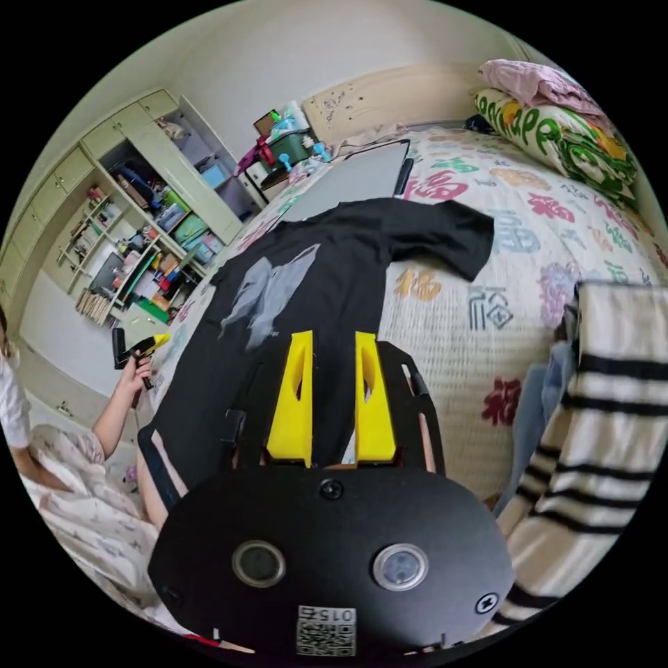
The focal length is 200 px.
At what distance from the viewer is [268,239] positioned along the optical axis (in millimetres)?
760

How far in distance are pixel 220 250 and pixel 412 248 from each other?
140.06 inches

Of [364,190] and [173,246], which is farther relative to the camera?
[173,246]

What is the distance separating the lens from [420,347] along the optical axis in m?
0.303

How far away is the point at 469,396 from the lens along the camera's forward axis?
23.4 cm

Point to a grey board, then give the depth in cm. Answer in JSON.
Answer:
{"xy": [362, 177], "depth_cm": 73.8}

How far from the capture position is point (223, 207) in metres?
2.599

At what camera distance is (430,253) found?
362 millimetres

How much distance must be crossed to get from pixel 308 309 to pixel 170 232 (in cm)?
340.7

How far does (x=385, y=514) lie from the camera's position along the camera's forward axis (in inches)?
1.52

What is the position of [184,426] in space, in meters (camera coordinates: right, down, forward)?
(-0.433, 0.253, 0.446)

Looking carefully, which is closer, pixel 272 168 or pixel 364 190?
pixel 364 190

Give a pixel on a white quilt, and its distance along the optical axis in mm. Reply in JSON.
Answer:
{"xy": [459, 327], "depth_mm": 282}

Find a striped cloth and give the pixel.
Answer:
[605,417]

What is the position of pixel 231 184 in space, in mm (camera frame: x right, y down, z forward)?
(-1836, -2820, 2641)

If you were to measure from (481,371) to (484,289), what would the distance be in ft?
0.482

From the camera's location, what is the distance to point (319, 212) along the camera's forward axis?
68.7 cm

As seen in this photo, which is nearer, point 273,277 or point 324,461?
point 324,461

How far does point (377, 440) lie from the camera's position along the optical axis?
6.3 cm

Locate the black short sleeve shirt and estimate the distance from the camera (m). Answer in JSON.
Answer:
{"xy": [327, 271], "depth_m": 0.451}

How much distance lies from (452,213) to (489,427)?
48.0cm
